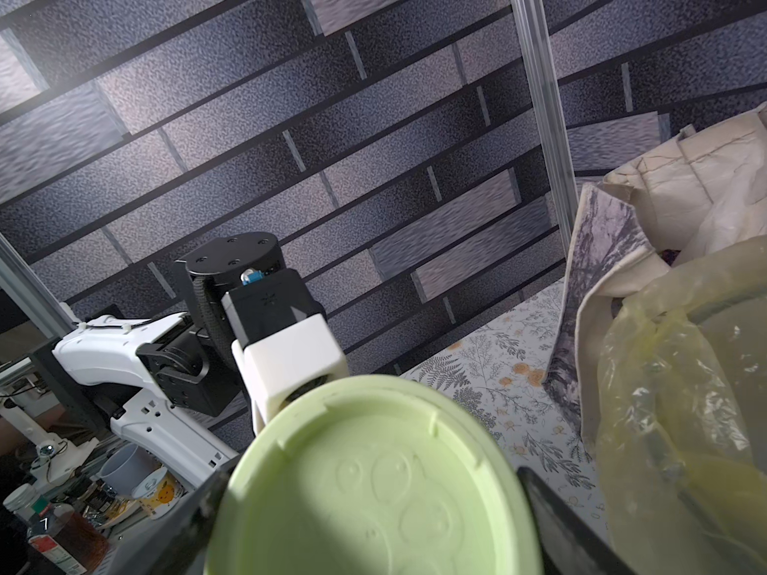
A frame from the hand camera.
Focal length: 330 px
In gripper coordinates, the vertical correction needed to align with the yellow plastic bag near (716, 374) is 0.030 m down.
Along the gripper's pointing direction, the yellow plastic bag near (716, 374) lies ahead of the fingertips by 0.088 m.
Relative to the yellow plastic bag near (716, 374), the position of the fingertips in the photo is lower.
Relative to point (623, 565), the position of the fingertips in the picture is higher.
